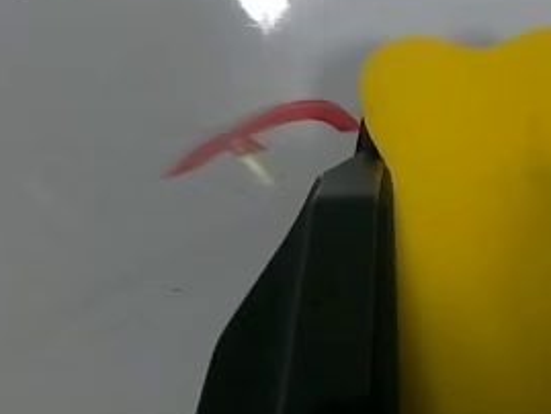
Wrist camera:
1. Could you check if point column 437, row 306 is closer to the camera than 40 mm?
no
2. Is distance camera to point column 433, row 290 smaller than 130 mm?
yes
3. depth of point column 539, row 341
83 mm
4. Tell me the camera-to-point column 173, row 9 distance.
117 mm
